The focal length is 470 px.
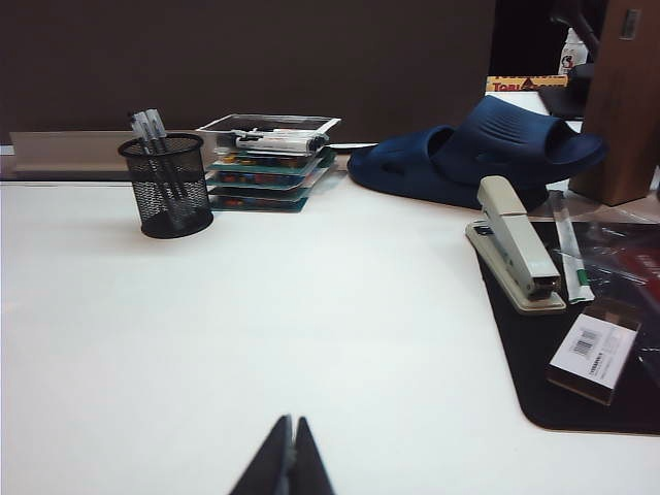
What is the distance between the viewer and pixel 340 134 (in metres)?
0.76

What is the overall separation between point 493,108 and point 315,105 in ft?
0.99

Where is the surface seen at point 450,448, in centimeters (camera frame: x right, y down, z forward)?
(6.6, 11.8, 27.4)

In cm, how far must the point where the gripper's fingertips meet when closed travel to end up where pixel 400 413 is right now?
22.0

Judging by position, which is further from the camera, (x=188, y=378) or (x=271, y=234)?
(x=271, y=234)

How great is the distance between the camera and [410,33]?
2.211 ft

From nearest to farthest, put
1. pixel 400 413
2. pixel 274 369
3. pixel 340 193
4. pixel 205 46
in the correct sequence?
pixel 400 413, pixel 274 369, pixel 340 193, pixel 205 46

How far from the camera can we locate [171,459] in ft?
0.91

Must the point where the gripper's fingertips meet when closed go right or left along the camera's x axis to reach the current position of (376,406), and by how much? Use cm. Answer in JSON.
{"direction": "right", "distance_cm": 3.5}

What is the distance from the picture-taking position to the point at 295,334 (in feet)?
1.22

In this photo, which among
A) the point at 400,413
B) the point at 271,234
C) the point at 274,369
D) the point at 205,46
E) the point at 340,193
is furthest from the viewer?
the point at 205,46

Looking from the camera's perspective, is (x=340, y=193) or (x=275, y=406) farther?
(x=340, y=193)

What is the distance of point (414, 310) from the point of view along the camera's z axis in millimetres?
393

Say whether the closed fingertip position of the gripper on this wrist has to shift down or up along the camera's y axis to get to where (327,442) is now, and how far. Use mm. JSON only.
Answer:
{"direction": "down", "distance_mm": 80}

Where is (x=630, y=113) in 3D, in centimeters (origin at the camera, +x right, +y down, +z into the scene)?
(32.5, -14.6, 52.0)

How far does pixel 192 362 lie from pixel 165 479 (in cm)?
9.6

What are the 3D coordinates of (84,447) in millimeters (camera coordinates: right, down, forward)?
(-153, 122, 287)

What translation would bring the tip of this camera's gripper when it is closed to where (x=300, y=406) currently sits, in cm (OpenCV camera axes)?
(-1.4, 6.8, 21.1)

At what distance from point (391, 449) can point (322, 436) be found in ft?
0.14

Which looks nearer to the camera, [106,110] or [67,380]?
[67,380]

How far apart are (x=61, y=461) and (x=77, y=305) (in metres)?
0.18

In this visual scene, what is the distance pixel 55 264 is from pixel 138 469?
12.08 inches

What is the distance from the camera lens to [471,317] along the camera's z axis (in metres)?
0.38

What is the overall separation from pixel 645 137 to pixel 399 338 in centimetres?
39.3

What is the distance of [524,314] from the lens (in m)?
0.37

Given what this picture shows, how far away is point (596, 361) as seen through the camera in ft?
0.99

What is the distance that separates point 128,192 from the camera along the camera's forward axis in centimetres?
67.5
